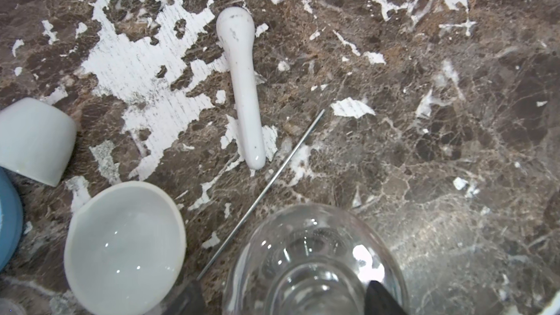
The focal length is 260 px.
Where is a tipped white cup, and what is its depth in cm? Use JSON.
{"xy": [22, 138], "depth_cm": 13.9}
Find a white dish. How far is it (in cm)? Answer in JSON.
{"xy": [123, 249], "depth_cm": 14.6}
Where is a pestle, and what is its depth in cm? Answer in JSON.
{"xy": [240, 86], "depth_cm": 16.3}
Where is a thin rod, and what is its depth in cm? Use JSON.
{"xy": [263, 192], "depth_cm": 16.1}
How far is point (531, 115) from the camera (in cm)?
17.0
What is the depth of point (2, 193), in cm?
15.4
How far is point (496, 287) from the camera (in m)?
0.152
